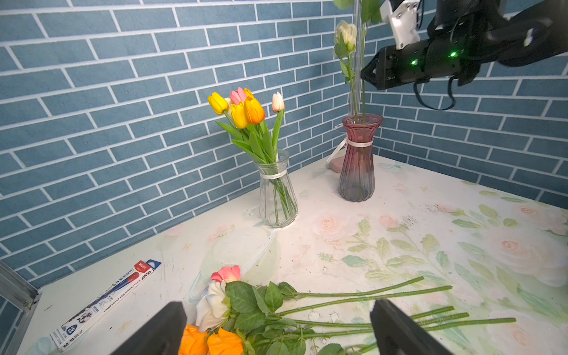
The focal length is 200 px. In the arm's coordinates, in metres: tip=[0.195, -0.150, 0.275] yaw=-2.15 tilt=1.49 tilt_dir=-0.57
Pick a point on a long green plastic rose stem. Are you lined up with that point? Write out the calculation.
Long green plastic rose stem: at (444, 287)
Spot straight below the gripper: below the picture
Error right in the picture ≈ 0.277 m
Error up in the picture ≈ 0.165 m
Picture right, in the arm's axes = (cos(yaw), sin(yaw)) = (cos(-2.15), sin(-2.15)) = (-0.547, -0.837)
Picture up, in the arm's axes = (-sin(yaw), cos(yaw)) = (0.837, -0.547)
Move = error right · picture right + error up · picture up = 0.277 · (-0.547, -0.837) + 0.165 · (0.837, -0.547) = (-0.013, -0.322) m
New position = tip + move = (0.195, -0.150) + (-0.013, -0.322) = (0.182, -0.472) m
Distance to move = √((-0.013)² + (-0.322)²) = 0.322 m
Lined up (within 0.02 m)? 0.322 ≥ 0.02, so no
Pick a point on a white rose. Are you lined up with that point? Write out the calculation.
White rose: at (211, 308)
Spot straight below the gripper: below the picture
Error right in the picture ≈ -0.130 m
Error up in the picture ≈ 0.124 m
Picture right, in the arm's axes = (cos(yaw), sin(yaw)) = (cos(-2.15), sin(-2.15)) = (-0.547, -0.837)
Picture up, in the arm's axes = (-sin(yaw), cos(yaw)) = (0.837, -0.547)
Move = error right · picture right + error up · picture up = -0.130 · (-0.547, -0.837) + 0.124 · (0.837, -0.547) = (0.175, 0.041) m
New position = tip + move = (0.195, -0.150) + (0.175, 0.041) = (0.370, -0.109) m
Distance to move = √(0.175² + 0.041²) = 0.180 m
Lined up (within 0.02 m)? 0.180 ≥ 0.02, so no
